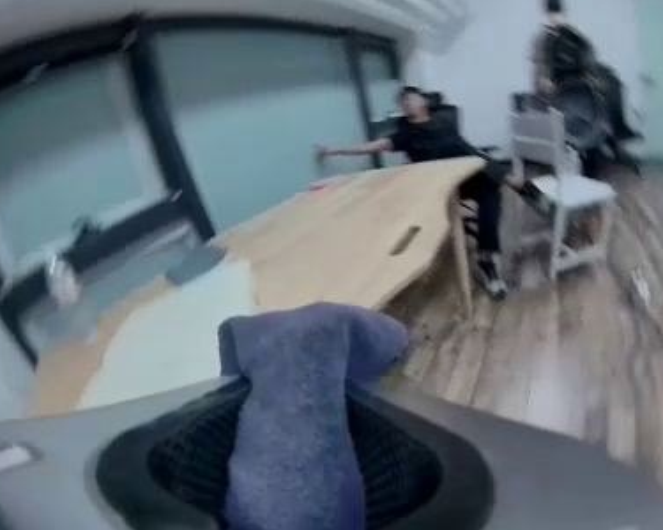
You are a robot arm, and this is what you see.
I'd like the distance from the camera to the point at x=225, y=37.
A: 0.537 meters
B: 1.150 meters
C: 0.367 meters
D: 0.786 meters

B: 1.150 meters

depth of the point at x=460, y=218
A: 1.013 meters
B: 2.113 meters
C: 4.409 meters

A: 1.013 meters

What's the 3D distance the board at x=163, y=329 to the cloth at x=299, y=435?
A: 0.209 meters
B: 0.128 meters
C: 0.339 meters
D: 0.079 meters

C: 0.339 meters

